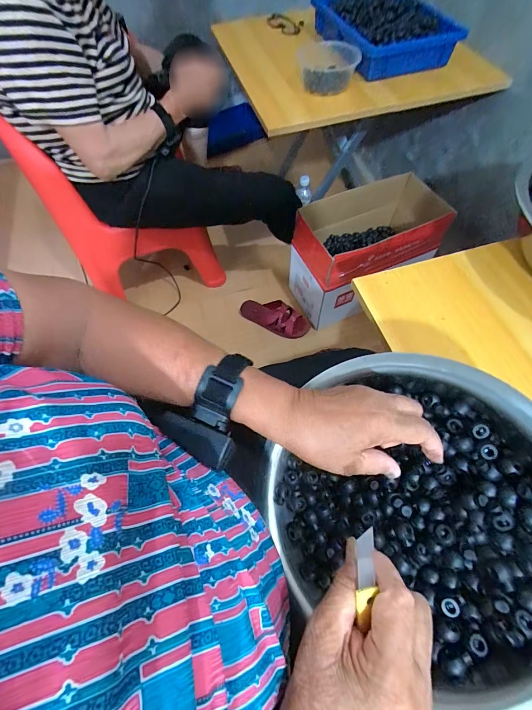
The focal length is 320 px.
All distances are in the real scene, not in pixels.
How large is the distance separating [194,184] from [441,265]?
2.127 ft

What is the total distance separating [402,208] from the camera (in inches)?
39.03

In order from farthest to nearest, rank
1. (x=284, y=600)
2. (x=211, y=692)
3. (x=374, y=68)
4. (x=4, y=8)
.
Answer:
(x=374, y=68), (x=4, y=8), (x=284, y=600), (x=211, y=692)

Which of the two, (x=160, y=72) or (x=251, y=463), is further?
(x=160, y=72)

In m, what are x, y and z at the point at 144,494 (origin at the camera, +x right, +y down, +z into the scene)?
(-0.075, 0.086, 0.194)

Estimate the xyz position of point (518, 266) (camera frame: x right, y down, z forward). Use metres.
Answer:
(0.383, -0.134, 0.481)

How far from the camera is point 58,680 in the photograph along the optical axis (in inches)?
4.85

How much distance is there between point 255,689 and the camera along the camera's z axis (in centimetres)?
20.5

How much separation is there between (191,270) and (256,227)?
281 mm

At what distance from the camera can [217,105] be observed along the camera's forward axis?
1381 mm

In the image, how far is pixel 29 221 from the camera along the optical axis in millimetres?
1497

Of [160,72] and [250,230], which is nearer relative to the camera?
[160,72]

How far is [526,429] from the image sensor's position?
26.9cm

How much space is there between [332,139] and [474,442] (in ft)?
4.549

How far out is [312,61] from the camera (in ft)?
2.573

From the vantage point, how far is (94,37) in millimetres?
573

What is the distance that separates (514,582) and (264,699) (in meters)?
0.210

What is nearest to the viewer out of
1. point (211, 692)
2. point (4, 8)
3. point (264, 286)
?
point (211, 692)

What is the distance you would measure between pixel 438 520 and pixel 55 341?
1.231 ft

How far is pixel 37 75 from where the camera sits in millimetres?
517

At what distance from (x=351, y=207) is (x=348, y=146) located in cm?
19.5

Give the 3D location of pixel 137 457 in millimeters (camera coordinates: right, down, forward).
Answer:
(-82, 65, 202)

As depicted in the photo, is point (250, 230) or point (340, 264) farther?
point (250, 230)
